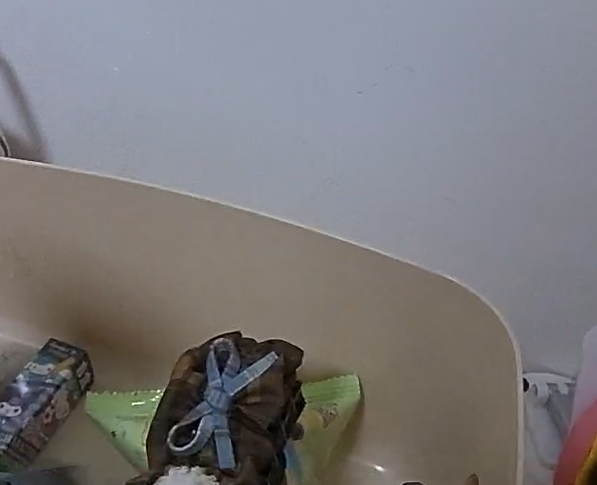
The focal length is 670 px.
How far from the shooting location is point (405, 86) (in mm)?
330

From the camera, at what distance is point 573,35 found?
294 millimetres

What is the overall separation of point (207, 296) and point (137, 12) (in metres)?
0.16

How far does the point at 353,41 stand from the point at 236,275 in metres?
0.13

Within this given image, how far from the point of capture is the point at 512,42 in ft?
1.00

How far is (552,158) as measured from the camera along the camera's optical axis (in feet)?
1.08

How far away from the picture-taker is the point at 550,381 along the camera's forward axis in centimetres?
38.6

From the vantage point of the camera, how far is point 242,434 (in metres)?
0.22

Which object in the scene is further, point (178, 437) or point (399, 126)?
point (399, 126)

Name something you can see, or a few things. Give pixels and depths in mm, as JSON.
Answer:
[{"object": "brown plaid pouch", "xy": [230, 417], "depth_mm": 226}, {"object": "bin", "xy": [129, 192], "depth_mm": 297}]

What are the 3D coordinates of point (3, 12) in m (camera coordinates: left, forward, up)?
(0.164, 0.340, 0.137)

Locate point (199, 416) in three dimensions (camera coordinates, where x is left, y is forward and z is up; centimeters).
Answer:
(3.5, 22.8, -6.1)

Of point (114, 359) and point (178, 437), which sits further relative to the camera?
point (114, 359)

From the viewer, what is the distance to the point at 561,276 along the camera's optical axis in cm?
36.2

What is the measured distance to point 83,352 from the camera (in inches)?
13.24

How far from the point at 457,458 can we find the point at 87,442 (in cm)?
18.1

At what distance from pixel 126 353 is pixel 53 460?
73mm

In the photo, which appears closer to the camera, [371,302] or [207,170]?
[371,302]
